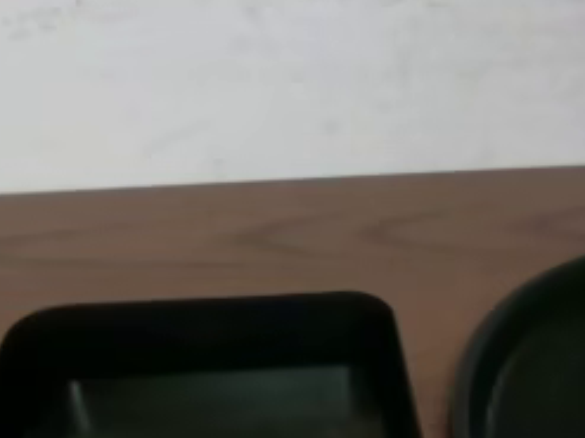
Depth of point [545, 29] minus depth of point [562, 337] in millimeters? A rough figure will do. Just the number. 176
